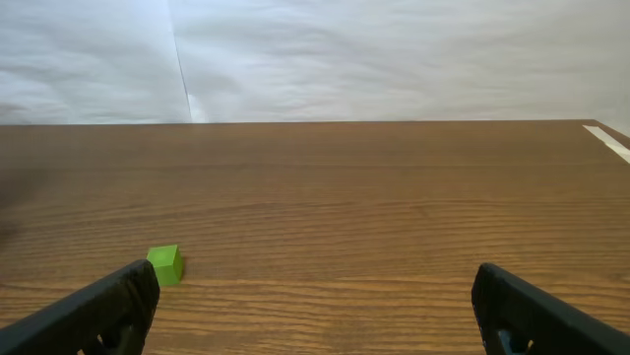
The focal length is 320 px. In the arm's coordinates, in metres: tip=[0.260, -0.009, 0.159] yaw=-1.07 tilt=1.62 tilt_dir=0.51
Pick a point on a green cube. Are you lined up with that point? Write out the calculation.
Green cube: at (165, 265)
Spot straight below the gripper: below the image
Gap right in the image ~ -0.148 m
Gap up in the image ~ 0.130 m
Image right, in the arm's axes = (cos(yaw), sin(yaw)) = (cos(-1.07), sin(-1.07)) = (0.480, -0.877)
Image up, in the arm's axes = (-sin(yaw), cos(yaw)) = (0.877, 0.480)
Move = gap right * image right + gap up * image up = -0.148 * (0.480, -0.877) + 0.130 * (0.877, 0.480) = (0.043, 0.192) m
Target = tip + move = (0.260, -0.009) + (0.043, 0.192) = (0.303, 0.183) m
Distance to move = sqrt(0.043**2 + 0.192**2) = 0.197 m
Lined up (within 0.02 m)? 0.197 >= 0.02, so no
